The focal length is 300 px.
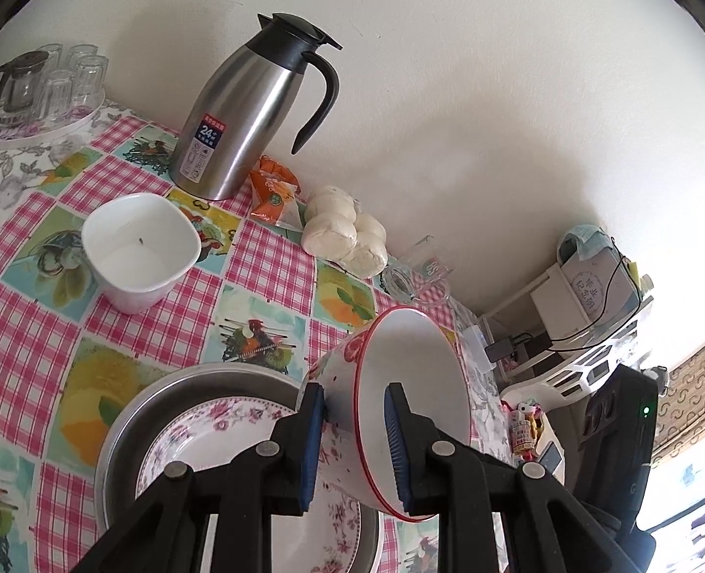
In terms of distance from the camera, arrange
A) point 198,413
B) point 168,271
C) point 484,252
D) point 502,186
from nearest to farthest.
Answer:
point 198,413, point 168,271, point 502,186, point 484,252

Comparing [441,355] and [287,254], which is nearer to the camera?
[441,355]

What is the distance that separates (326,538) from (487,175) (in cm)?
66.0

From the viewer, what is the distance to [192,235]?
260mm

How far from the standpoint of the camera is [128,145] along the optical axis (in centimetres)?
33.1

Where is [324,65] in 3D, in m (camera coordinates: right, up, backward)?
(-0.034, 0.274, -0.300)

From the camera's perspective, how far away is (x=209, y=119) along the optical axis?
30.4 centimetres

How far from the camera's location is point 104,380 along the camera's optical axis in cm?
18.1

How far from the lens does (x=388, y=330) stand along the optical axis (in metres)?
0.165

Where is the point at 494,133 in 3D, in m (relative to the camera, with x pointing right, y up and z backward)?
(0.278, 0.309, -0.495)

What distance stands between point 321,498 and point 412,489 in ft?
0.669

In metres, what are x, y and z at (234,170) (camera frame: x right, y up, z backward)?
(-0.163, 0.164, -0.377)

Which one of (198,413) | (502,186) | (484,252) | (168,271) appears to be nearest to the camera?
(198,413)

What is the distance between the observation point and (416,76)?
1.386 feet

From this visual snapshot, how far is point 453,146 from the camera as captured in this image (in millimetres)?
519

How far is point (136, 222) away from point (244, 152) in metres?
0.174

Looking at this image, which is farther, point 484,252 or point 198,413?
point 484,252

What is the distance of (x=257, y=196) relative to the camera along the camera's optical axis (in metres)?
0.428

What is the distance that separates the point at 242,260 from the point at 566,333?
724 millimetres

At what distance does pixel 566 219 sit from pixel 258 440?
0.821 m

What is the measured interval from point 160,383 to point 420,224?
0.590m

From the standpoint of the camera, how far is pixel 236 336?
0.303 metres

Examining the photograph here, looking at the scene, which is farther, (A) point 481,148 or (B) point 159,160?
(A) point 481,148
